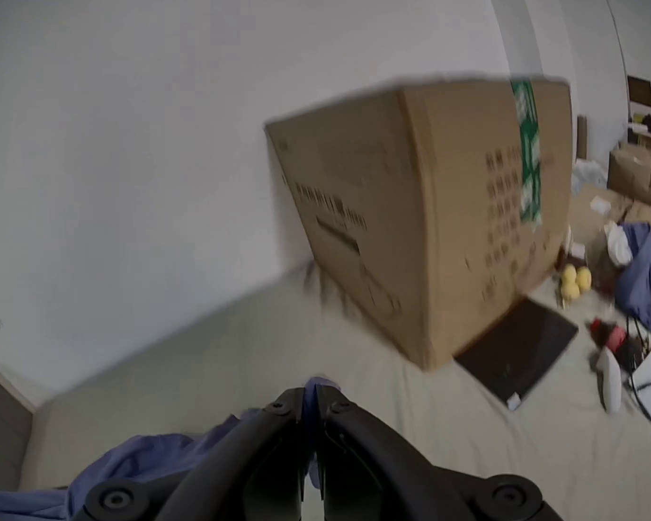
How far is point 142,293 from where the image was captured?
2.395ft

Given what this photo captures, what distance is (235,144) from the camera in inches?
28.35

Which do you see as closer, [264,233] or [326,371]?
[326,371]

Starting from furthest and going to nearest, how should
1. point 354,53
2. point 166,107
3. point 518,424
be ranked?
1. point 354,53
2. point 166,107
3. point 518,424

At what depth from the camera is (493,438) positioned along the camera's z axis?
0.30m

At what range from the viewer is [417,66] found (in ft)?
2.87

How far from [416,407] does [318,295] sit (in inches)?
15.81

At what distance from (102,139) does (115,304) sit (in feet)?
1.69

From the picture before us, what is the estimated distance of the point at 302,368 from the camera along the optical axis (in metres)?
0.53

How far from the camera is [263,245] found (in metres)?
0.88

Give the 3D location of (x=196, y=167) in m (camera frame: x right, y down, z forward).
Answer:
(-0.368, -0.272, 0.690)

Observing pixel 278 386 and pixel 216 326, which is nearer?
pixel 278 386

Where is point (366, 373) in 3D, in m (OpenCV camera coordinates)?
(0.080, 0.216, 0.481)

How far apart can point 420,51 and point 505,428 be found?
124.8 cm

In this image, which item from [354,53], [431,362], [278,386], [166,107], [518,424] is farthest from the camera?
[354,53]

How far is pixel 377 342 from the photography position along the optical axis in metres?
0.54

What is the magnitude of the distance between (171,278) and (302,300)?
433 mm

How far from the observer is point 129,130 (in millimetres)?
551

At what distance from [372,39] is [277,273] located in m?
0.91

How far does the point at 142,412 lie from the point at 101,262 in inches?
18.00

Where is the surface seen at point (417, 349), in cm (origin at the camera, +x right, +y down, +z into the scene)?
(16.5, 15.7, 44.4)

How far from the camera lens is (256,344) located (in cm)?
62.1

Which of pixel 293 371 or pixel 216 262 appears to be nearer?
pixel 293 371
